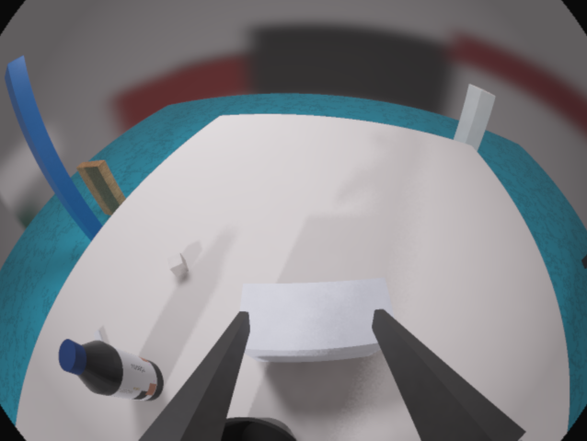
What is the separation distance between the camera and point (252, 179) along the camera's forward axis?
0.430 metres

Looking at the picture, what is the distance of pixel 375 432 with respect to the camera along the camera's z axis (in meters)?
0.134

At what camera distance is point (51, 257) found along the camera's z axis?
3.854 feet

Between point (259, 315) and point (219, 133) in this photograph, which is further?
point (219, 133)

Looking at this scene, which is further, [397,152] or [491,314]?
[397,152]

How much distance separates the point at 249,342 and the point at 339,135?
0.563m

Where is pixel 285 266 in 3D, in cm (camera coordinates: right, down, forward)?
(-1.1, 6.2, 28.8)

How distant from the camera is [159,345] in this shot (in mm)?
204

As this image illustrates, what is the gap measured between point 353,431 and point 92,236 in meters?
1.680

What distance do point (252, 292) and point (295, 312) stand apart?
40mm

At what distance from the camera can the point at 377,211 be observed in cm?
35.5

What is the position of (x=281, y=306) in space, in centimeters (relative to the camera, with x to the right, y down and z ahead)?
(-1.0, 6.8, 16.1)

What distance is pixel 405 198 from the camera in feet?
1.235

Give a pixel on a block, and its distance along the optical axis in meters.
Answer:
(313,319), 0.152 meters

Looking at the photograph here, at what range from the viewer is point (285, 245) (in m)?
0.313

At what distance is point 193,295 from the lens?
257 mm

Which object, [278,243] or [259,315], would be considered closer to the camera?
[259,315]

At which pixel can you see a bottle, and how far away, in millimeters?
(114, 368), 110 millimeters

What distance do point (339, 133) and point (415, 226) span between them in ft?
1.235
